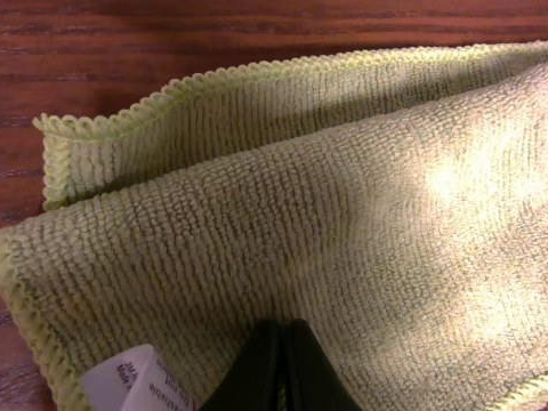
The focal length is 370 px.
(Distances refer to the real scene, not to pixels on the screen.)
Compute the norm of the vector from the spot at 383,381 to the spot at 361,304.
My estimate is 2.2 cm.

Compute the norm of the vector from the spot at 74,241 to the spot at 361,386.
My estimate is 7.8 cm.

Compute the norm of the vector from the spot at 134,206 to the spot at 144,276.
My estimate is 1.6 cm.

